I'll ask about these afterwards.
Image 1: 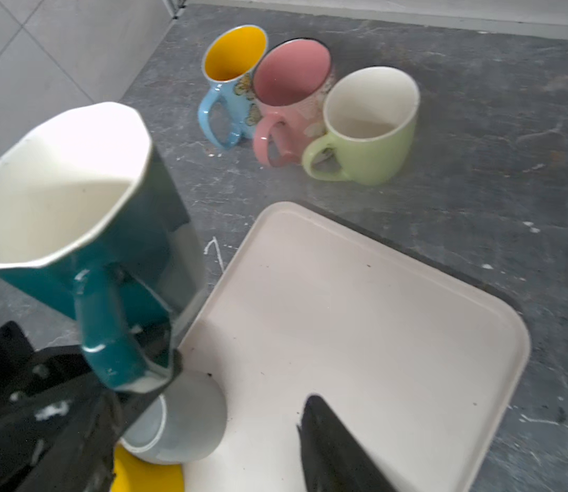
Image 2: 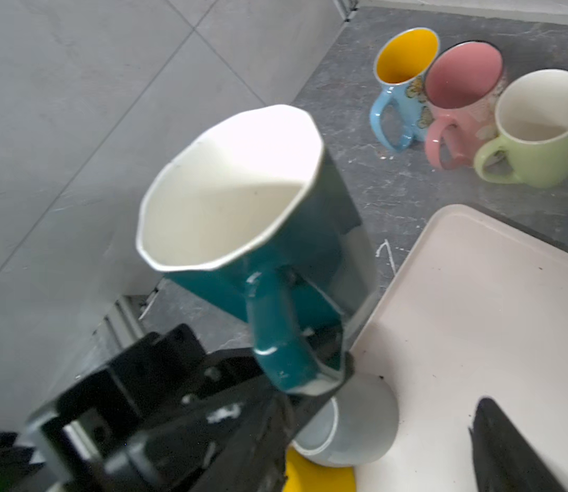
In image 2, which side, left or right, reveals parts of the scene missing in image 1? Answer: left
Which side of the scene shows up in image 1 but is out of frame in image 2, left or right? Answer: right
